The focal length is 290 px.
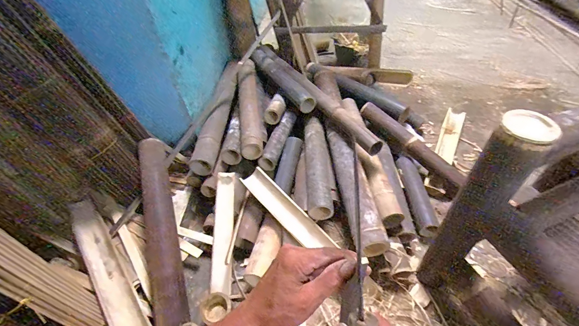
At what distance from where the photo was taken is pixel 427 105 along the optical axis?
129.2cm

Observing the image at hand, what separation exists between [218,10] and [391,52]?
107.5cm

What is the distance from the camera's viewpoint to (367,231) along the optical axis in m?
0.700

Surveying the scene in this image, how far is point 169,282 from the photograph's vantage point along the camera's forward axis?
0.747 metres

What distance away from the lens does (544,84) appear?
1308 millimetres

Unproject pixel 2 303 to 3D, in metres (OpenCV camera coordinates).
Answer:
(-0.489, 0.239, 0.501)

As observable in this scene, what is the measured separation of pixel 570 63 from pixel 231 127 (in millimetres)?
1622

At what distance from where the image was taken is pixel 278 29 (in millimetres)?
1277

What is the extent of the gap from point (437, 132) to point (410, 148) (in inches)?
9.38

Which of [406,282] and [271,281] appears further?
[406,282]

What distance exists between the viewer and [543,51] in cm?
151.2

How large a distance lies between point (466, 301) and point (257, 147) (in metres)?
0.665

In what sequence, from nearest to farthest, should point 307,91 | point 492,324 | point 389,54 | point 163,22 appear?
point 492,324
point 163,22
point 307,91
point 389,54

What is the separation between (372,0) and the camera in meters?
1.121

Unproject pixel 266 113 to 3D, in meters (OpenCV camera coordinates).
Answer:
(-0.081, -0.179, 1.058)

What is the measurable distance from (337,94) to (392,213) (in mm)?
528

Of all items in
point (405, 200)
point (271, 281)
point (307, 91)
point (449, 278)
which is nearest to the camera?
point (271, 281)

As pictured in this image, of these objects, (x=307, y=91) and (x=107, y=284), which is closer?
(x=107, y=284)

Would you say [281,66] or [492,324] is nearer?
[492,324]

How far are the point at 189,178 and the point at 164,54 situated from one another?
0.372 m

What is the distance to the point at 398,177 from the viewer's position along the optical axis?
3.117ft

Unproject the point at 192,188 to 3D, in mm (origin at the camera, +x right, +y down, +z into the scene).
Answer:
(-317, 83, 960)

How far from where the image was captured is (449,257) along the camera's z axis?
66.7 centimetres
